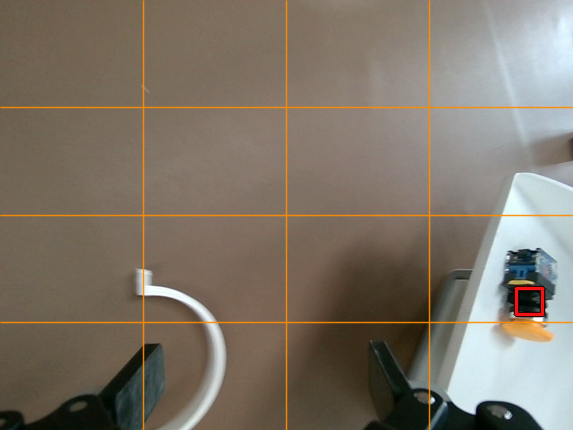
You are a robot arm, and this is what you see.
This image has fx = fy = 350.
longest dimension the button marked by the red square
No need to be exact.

approx. 92 millimeters

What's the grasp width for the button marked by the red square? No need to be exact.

approx. 51 millimeters

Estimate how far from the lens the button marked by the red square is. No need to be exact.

approx. 343 millimeters

